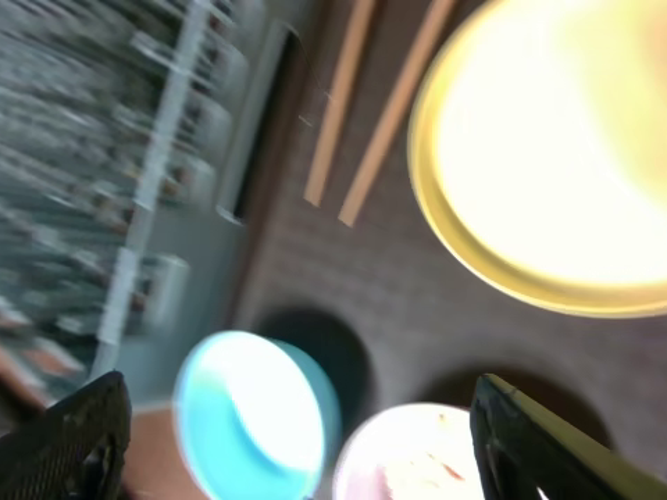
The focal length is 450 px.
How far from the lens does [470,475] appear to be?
0.850ft

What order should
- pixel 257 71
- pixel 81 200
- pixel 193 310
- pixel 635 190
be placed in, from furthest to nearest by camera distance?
1. pixel 81 200
2. pixel 193 310
3. pixel 257 71
4. pixel 635 190

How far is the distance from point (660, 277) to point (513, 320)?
2.81 inches

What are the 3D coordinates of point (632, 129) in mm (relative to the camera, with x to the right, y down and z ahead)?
(154, -62, 245)

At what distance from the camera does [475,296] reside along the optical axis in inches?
10.88

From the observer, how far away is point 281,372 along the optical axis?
0.33 m

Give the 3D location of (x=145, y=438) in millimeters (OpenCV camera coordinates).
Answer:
(-172, 172, 398)

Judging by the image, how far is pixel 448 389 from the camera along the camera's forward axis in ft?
0.92

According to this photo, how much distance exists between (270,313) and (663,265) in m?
0.24

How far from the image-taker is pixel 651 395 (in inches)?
9.26

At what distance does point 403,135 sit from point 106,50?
1.115 ft

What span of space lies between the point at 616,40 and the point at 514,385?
0.636ft

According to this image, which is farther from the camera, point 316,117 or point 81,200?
point 81,200

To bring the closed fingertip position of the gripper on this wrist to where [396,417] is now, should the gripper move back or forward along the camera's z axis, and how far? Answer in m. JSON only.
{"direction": "forward", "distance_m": 0.167}

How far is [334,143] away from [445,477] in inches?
8.90

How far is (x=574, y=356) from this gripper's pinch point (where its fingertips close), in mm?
209

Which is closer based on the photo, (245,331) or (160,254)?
(160,254)

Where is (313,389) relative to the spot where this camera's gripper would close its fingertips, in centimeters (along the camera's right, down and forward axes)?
(-0.4, 5.1, 18.1)

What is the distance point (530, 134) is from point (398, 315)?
5.25 inches

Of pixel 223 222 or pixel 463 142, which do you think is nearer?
pixel 463 142

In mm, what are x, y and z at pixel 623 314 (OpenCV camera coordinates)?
(138, 31, 228)

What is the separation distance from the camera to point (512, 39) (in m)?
0.27

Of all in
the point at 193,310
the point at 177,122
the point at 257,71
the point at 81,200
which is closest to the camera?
the point at 177,122

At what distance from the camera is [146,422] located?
1.306 ft

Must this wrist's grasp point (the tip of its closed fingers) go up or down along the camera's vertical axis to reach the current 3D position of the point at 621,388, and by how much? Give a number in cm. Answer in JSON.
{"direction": "down", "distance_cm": 3.6}

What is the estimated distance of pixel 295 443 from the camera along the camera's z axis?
32.0 centimetres

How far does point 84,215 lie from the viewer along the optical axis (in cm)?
44.2
